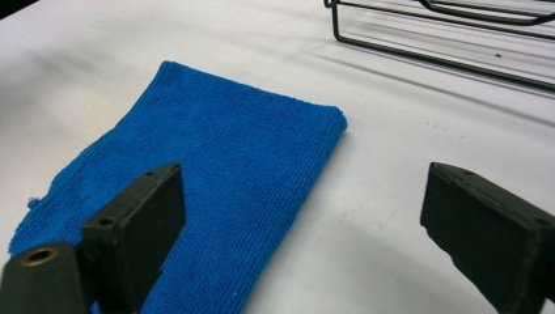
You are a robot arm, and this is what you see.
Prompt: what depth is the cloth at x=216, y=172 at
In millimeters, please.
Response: Looks like 172 mm.

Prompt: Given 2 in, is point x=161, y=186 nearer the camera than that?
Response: no

